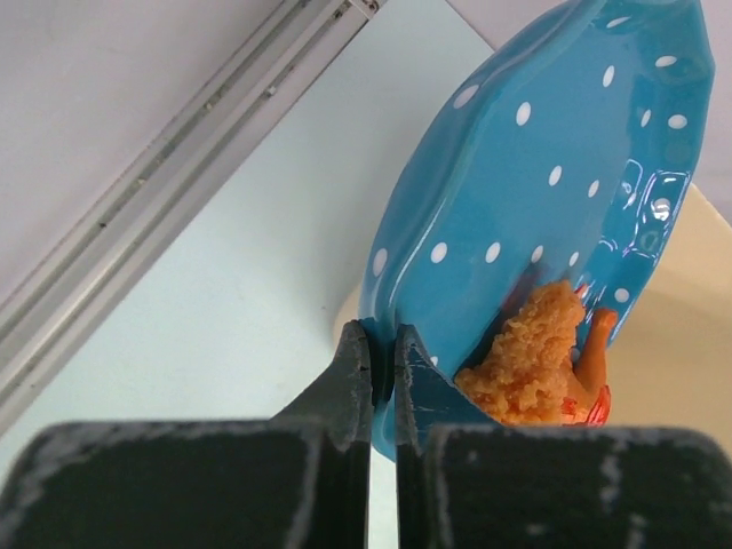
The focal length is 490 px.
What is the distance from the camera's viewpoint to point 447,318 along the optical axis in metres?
0.170

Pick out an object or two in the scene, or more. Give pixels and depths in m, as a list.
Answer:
- blue plate (546, 195): 0.189 m
- orange scraps (533, 363): 0.187 m

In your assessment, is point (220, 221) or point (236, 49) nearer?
point (220, 221)

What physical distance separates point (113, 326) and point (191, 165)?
0.524 ft

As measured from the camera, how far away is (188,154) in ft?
1.542

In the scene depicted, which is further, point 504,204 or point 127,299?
point 127,299

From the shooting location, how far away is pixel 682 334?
0.337 m

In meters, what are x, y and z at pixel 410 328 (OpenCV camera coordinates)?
(0.012, 0.015, 0.136)

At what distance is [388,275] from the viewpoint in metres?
0.125

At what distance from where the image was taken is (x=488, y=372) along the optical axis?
189 millimetres

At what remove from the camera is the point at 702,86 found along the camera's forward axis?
0.197 metres

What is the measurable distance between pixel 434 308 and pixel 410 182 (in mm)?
48

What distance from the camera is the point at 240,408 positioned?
45.4 cm

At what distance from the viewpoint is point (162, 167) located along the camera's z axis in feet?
1.536

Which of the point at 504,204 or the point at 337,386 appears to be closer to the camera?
the point at 337,386

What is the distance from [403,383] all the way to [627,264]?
0.197 meters

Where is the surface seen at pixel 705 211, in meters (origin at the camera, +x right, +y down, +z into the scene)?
(0.211, -0.040, 0.292)

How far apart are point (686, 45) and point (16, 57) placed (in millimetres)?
295
